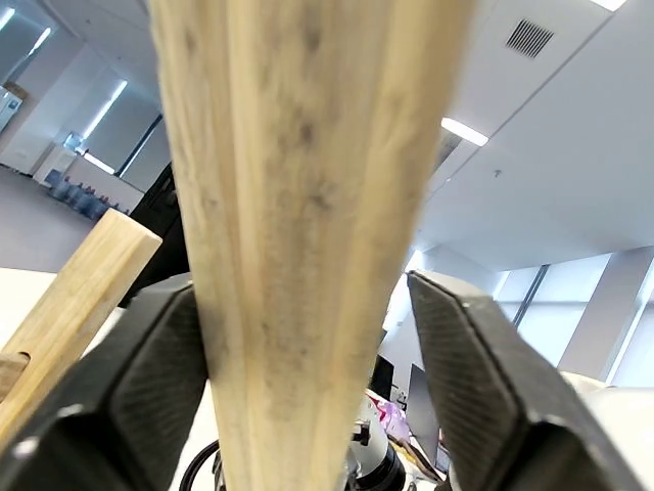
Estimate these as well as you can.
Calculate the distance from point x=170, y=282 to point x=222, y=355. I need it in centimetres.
approx 2.2 cm
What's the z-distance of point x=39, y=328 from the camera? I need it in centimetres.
I'd say 18.5 cm.
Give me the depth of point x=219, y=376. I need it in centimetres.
Depth: 7.8 cm.
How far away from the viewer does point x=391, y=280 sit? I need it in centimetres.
6.1 cm from the camera.
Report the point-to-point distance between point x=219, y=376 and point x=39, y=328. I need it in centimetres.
It comes to 18.1 cm.
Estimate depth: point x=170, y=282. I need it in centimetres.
Depth: 7.6 cm.
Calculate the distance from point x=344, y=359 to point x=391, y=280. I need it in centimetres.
Roughly 2.3 cm in a straight line.
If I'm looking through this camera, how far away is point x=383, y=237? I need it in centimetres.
It's 5.6 cm away.
